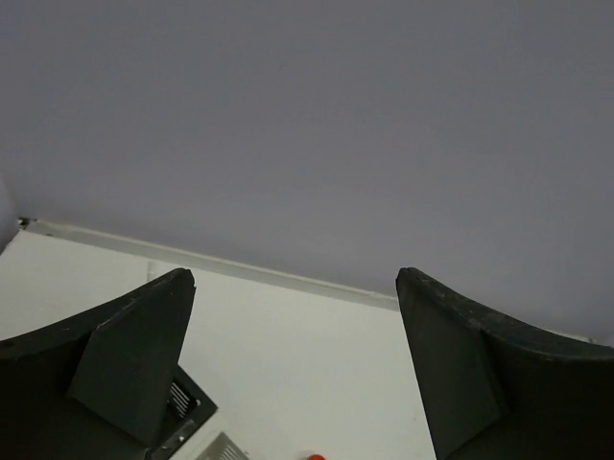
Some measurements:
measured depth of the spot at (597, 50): 15.5 inches
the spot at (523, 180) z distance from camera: 20.6 inches
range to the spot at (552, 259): 25.3 inches
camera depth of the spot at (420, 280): 5.0 inches
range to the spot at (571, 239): 23.8 inches
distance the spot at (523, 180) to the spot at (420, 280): 19.0 inches
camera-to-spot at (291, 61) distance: 16.3 inches
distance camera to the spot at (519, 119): 17.9 inches
